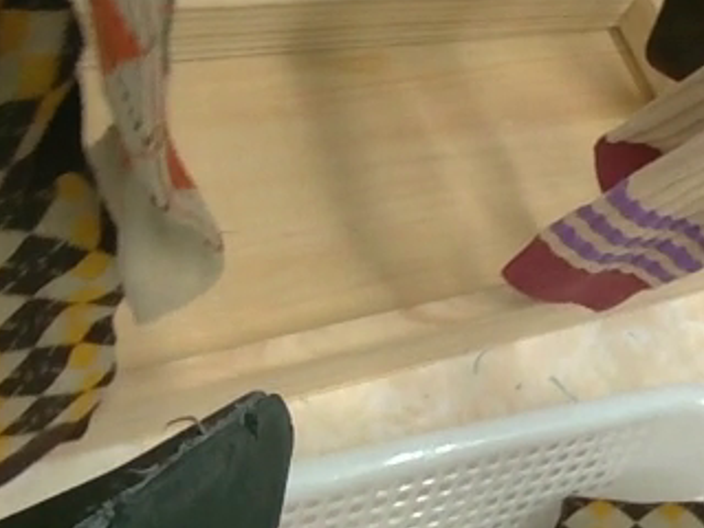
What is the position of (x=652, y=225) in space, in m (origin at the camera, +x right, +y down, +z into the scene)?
(0.126, -0.017, 0.387)

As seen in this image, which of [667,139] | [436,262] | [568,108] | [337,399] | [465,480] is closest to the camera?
[667,139]

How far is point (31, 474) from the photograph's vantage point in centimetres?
47.4

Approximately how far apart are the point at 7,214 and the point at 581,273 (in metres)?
0.242

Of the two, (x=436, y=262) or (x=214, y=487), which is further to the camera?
(x=436, y=262)

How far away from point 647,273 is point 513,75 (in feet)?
0.937

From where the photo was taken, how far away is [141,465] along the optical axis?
11.8 centimetres

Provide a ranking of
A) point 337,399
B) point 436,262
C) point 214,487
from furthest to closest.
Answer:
point 436,262 → point 337,399 → point 214,487

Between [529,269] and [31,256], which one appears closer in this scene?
[31,256]

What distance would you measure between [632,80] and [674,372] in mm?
236

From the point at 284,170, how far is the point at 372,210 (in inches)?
2.21

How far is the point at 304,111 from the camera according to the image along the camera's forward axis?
24.03 inches

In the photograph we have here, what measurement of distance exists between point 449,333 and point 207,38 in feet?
0.761

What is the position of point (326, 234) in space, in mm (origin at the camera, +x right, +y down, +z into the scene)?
(-12, -17, 571)

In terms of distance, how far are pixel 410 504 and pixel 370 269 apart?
17.1 centimetres

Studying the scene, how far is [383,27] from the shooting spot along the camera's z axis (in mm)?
635

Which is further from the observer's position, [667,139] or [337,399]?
[337,399]

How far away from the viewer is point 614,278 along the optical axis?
0.426 metres

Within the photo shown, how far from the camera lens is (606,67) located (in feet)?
2.272

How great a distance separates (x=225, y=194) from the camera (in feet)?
1.870

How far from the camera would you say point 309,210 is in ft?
1.891

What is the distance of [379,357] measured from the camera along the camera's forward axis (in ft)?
1.674

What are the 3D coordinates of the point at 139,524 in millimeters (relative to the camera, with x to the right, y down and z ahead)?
(-21, 27, 103)
